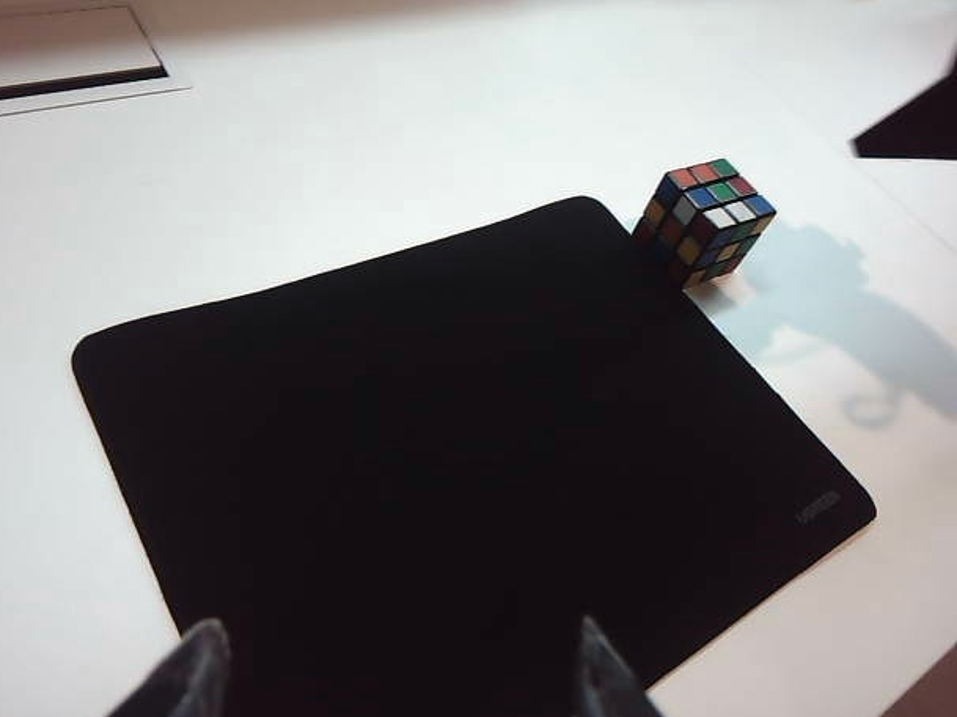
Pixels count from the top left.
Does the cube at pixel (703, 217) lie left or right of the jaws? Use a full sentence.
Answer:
With respect to the fingers, the cube at pixel (703, 217) is located on the right.
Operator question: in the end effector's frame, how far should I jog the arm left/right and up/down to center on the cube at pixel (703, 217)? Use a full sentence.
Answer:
The in-plane displacement from the gripper axis to the cube at pixel (703, 217) amounts to 15.7 cm to the right and 6.0 cm down.
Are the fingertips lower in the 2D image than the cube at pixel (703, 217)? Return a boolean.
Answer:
True.
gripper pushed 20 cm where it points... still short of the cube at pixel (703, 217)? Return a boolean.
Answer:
true
